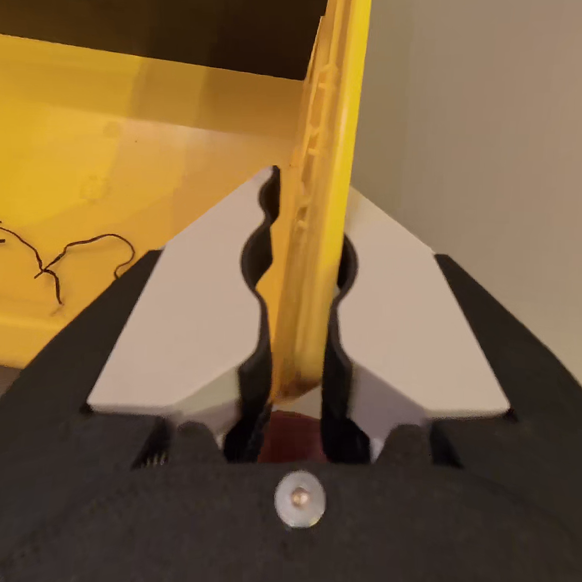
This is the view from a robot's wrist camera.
The range from the camera to the table @ (554,39) is 209 mm.
The nearer to the camera, of the surface at (419,332) and the surface at (41,282), is the surface at (419,332).
The estimated depth of the surface at (331,420) from the camera is 179 mm.
The estimated depth of the surface at (140,44) from the camera is 184 mm.
